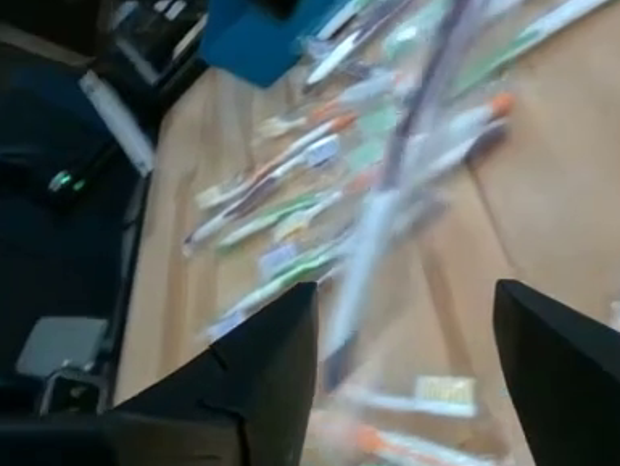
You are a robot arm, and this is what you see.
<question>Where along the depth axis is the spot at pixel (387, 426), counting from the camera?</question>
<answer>24.2 cm</answer>
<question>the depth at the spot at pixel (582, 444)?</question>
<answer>7.0 cm</answer>
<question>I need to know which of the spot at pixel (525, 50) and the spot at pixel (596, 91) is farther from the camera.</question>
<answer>the spot at pixel (525, 50)</answer>
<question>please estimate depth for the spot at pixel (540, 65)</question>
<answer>26.8 cm</answer>
